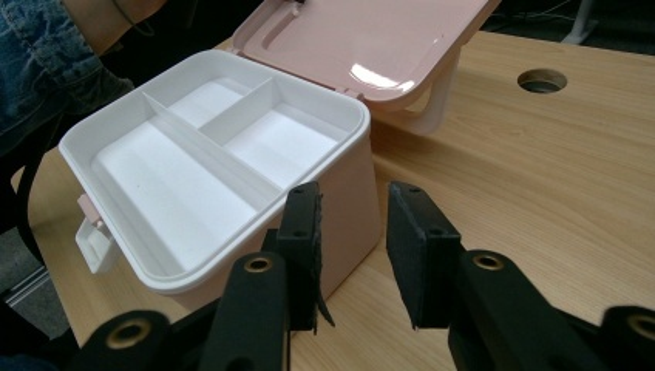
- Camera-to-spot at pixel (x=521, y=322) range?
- 53 mm, roughly.
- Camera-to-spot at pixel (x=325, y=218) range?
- 212 mm, roughly.
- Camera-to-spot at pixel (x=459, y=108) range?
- 385 mm, roughly.
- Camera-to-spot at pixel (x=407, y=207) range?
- 86 mm, roughly.
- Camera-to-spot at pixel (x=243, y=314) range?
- 56 mm, roughly.
